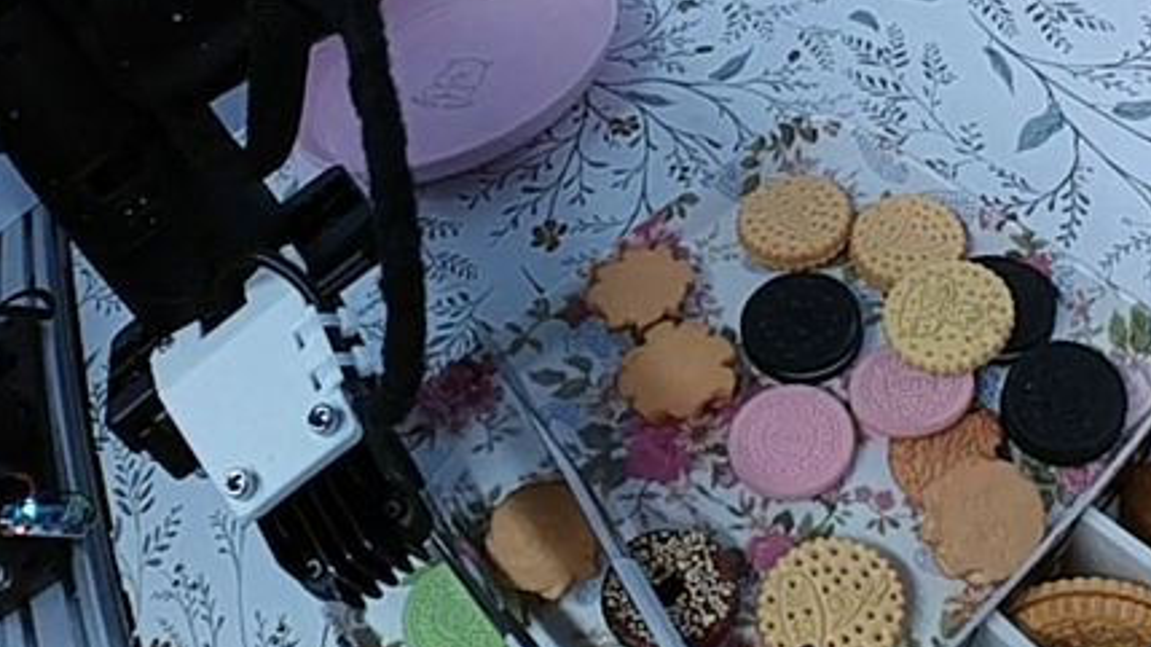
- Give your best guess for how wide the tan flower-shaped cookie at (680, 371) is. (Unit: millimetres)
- Roughly 42 millimetres.
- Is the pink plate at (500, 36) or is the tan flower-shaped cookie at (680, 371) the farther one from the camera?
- The pink plate.
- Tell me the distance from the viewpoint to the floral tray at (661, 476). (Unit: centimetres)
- Roughly 31.7 centimetres.
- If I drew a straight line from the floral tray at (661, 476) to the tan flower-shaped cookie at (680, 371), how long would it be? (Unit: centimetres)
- Roughly 3.9 centimetres.
